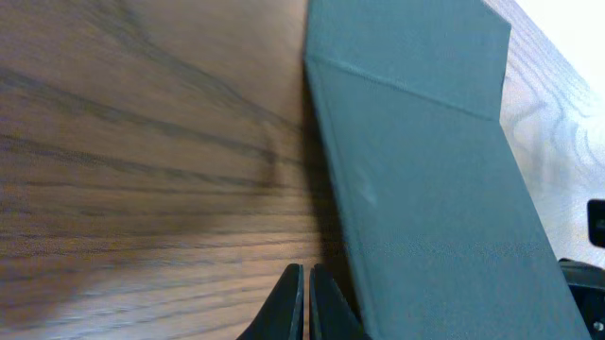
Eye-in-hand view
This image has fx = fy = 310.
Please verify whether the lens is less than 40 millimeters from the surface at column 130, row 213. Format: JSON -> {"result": false}
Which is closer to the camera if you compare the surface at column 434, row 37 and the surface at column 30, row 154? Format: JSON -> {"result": "surface at column 30, row 154"}
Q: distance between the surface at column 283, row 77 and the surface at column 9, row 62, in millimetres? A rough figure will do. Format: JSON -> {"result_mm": 80}
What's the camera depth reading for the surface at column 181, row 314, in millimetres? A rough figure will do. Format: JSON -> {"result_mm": 106}
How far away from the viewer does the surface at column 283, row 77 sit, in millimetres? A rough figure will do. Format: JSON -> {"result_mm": 122}
